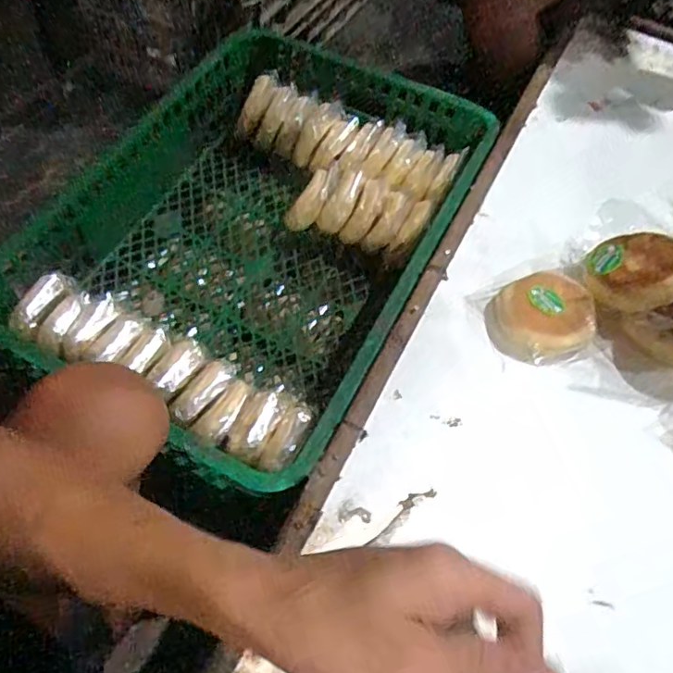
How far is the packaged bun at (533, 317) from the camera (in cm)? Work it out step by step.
Endpoints: (483, 315), (596, 315)
True size: about 11.4 cm
Size in the image = 596 - 483 = 113 px
Focal length: about 560 px
Distance = focal length * true size / size in the image = 560 * 11.4 / 113 = 56.5 cm
